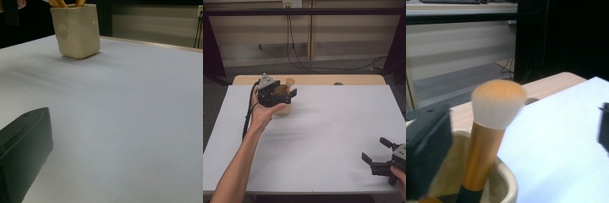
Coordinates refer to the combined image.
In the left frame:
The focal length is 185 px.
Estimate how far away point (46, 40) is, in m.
0.597
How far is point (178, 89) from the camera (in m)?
0.284
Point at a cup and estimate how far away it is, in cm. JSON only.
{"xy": [75, 30], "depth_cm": 38.4}
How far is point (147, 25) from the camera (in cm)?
153.1
